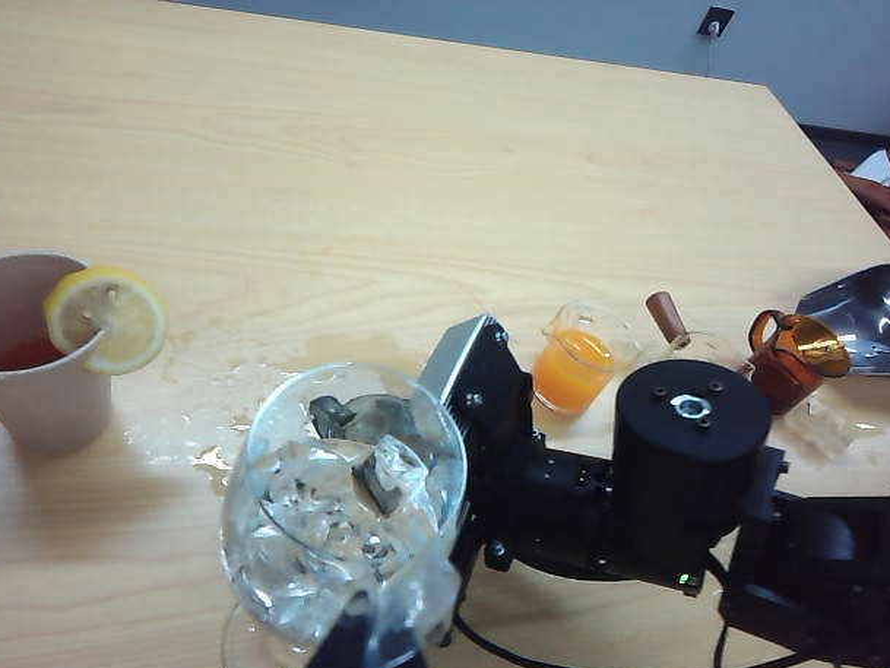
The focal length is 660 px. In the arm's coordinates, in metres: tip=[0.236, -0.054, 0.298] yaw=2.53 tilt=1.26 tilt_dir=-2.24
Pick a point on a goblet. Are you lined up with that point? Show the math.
Goblet: pixel (347, 499)
Where the gripper would land if it went straight down: below the picture
Offset right in the picture ≈ -0.003 m
Offset up in the picture ≈ 0.066 m
Picture right, in the arm's axes = (cos(yaw), sin(yaw)) = (cos(2.53), sin(2.53)) = (-0.819, 0.574)
Picture up, in the arm's axes = (-sin(yaw), cos(yaw)) = (-0.574, -0.819)
Move = offset right * picture right + offset up * picture up = -0.003 * (-0.819, 0.574) + 0.066 * (-0.574, -0.819) = (-0.035, -0.056) m
New position = tip + move = (0.236, -0.054) + (-0.035, -0.056) = (0.201, -0.110) m
Length of the move = sqrt((-0.035)^2 + (-0.056)^2) = 0.066 m
Lined up (within 0.02 m)? 0.066 >= 0.02, so no
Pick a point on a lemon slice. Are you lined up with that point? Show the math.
Lemon slice: pixel (107, 320)
Where the gripper would land if it went straight down: below the picture
Offset right in the picture ≈ -0.122 m
Offset up in the picture ≈ 0.186 m
Picture right, in the arm's axes = (cos(yaw), sin(yaw)) = (cos(2.53), sin(2.53)) = (-0.819, 0.574)
Picture up, in the arm's axes = (-sin(yaw), cos(yaw)) = (-0.574, -0.819)
Move = offset right * picture right + offset up * picture up = -0.122 * (-0.819, 0.574) + 0.186 * (-0.574, -0.819) = (-0.007, -0.222) m
New position = tip + move = (0.236, -0.054) + (-0.007, -0.222) = (0.229, -0.276) m
Length of the move = sqrt((-0.007)^2 + (-0.222)^2) = 0.222 m
Lined up (within 0.02 m)? 0.222 >= 0.02, so no
